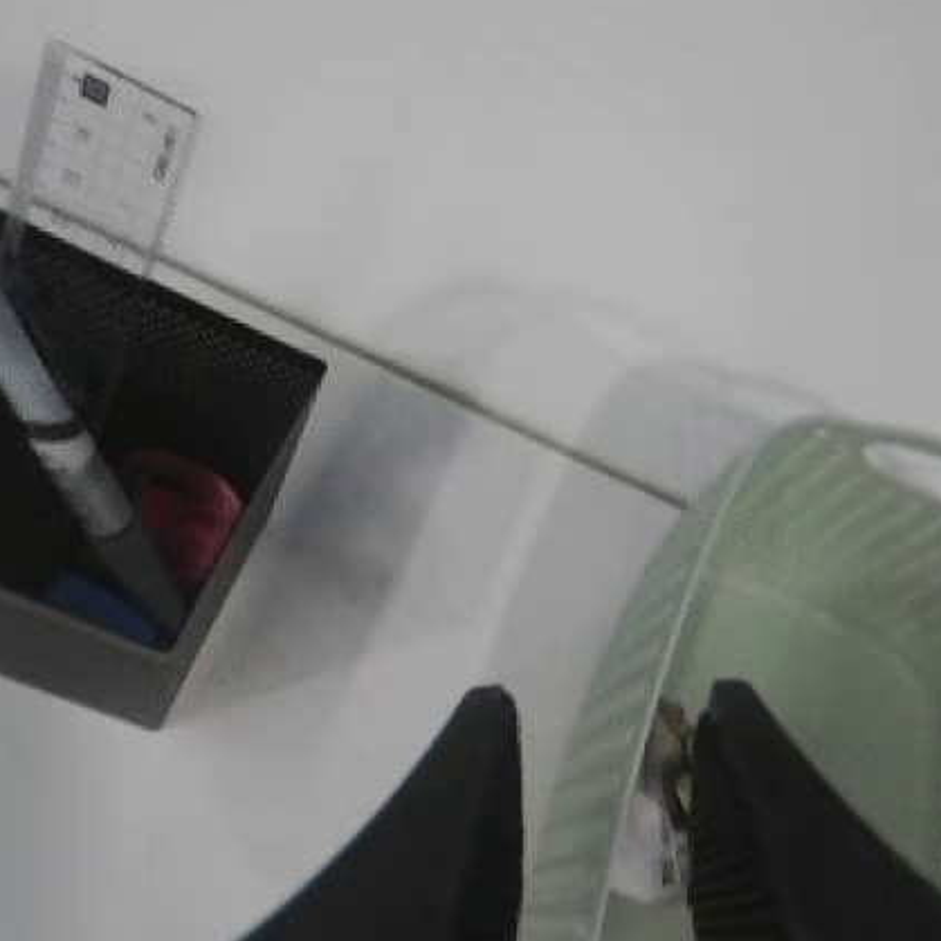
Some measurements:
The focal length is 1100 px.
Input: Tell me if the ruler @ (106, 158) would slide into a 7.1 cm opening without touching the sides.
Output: Yes.
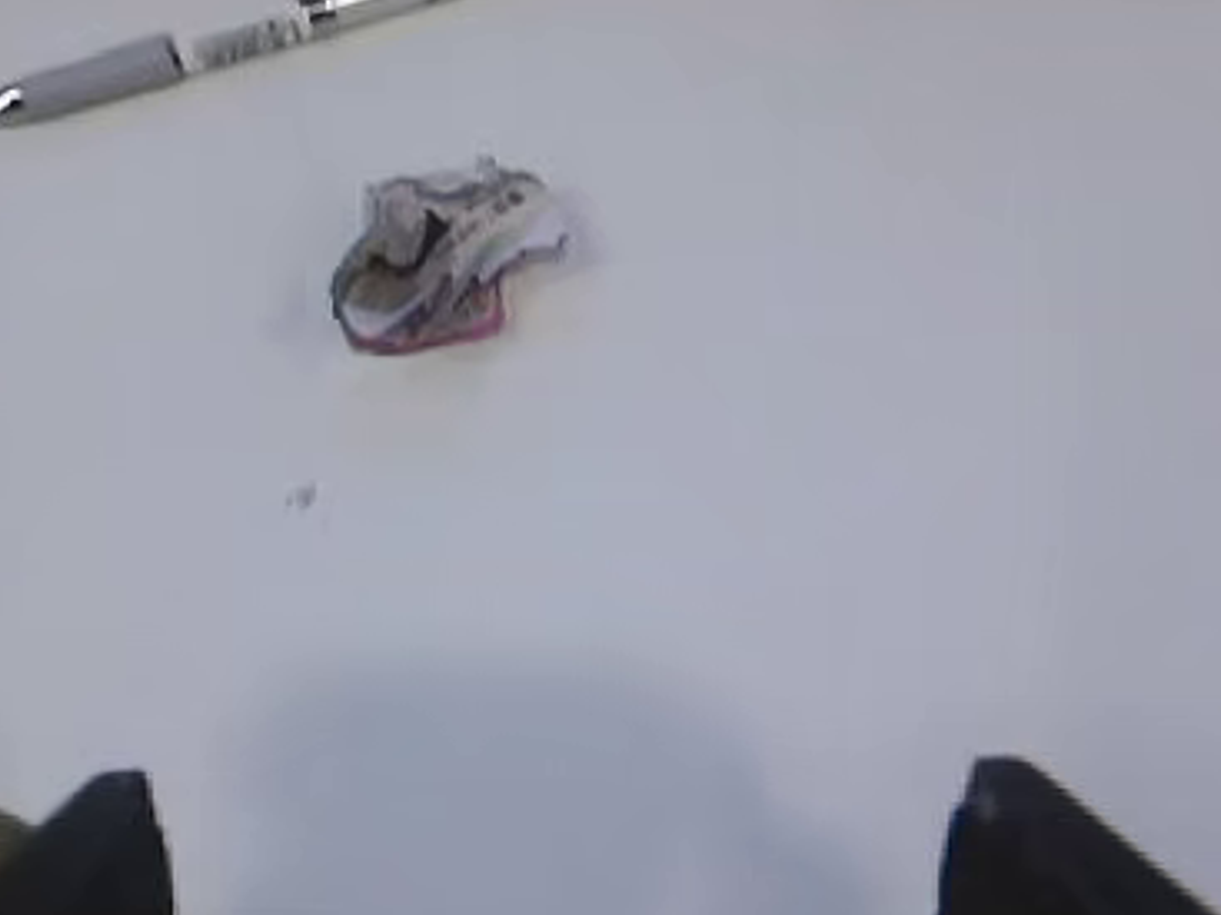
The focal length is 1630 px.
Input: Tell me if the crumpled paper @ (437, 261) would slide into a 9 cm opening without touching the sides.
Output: Yes.
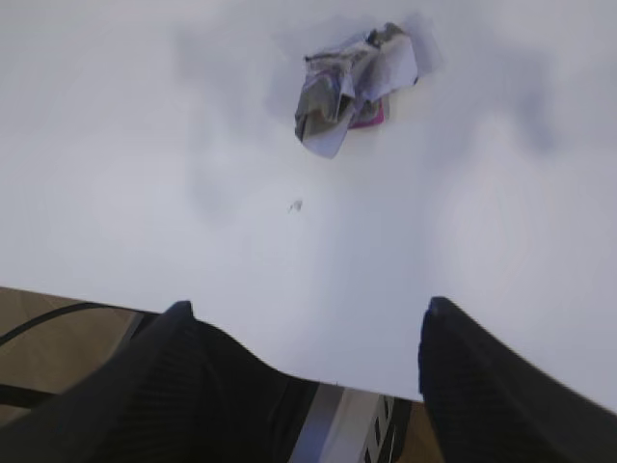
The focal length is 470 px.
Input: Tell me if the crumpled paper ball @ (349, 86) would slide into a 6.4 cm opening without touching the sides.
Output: Yes.
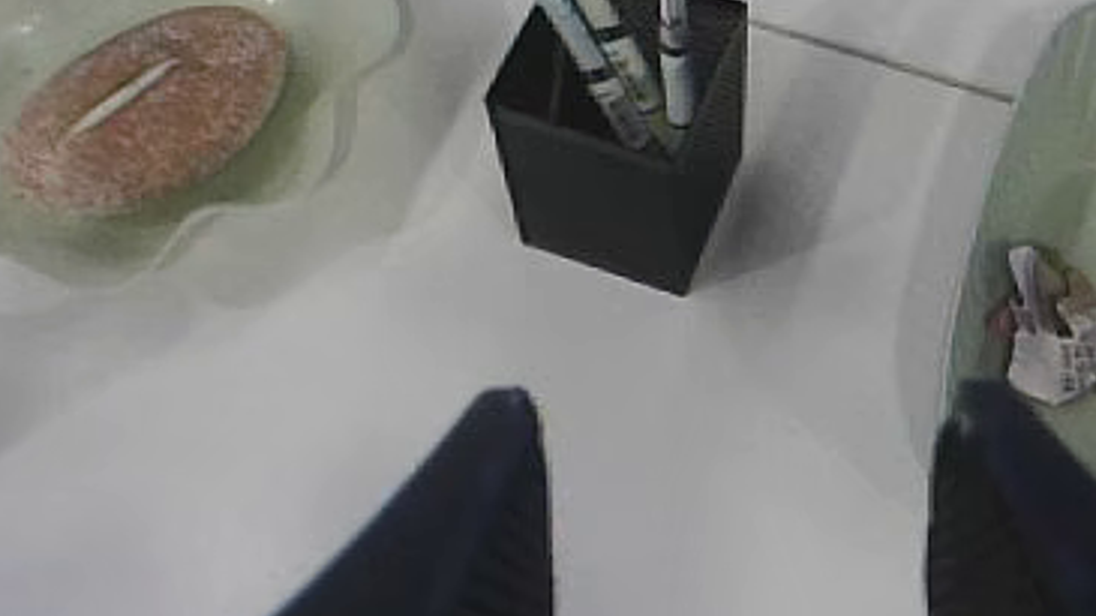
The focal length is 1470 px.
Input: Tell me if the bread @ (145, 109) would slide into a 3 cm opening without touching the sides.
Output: No.
